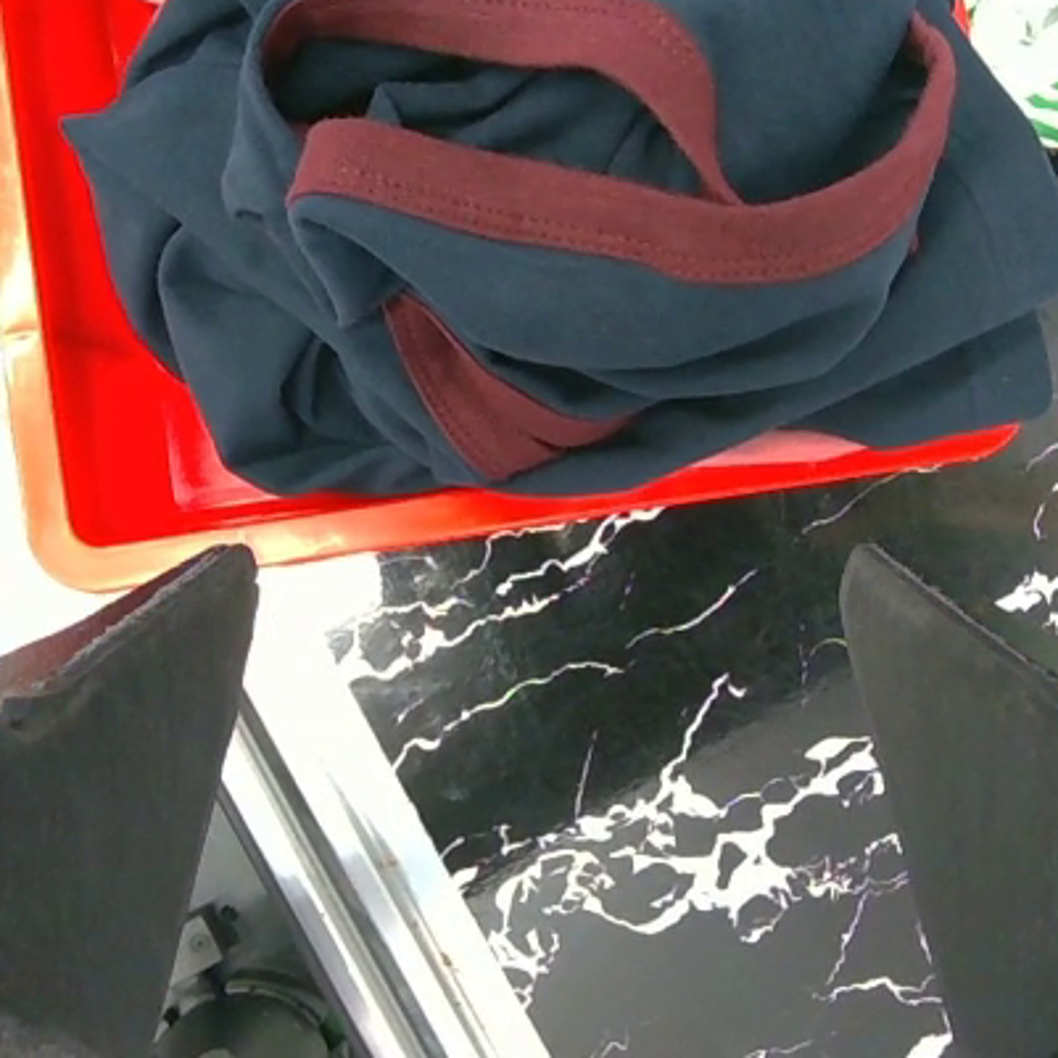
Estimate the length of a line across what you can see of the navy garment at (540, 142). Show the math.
Real size ≈ 24.9 cm
Opposite edges: (72, 142), (1035, 142)
Size in the image = 1035 - 72 = 963 px
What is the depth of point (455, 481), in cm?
28.0
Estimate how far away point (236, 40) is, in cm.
25.3
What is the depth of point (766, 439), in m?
0.287
